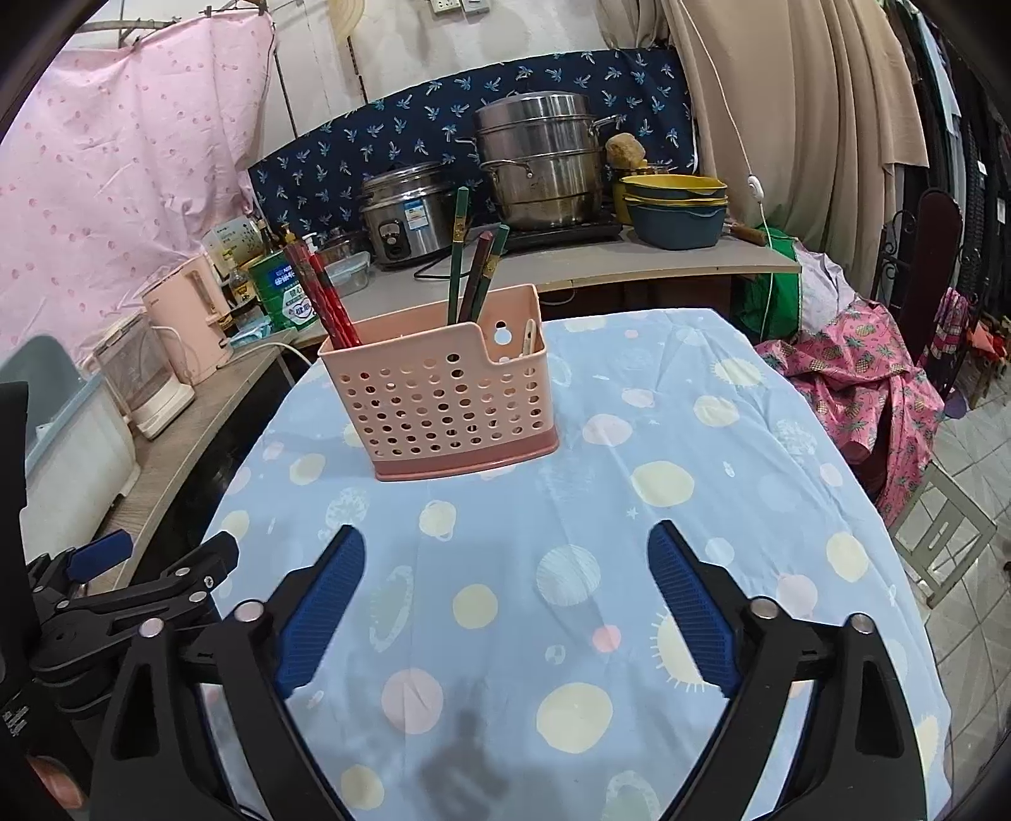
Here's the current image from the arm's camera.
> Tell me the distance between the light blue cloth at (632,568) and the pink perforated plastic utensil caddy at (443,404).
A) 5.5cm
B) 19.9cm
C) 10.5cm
B
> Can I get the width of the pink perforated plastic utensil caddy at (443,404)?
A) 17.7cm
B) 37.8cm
A
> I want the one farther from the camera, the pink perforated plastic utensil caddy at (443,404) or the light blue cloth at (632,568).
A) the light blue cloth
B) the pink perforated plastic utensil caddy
B
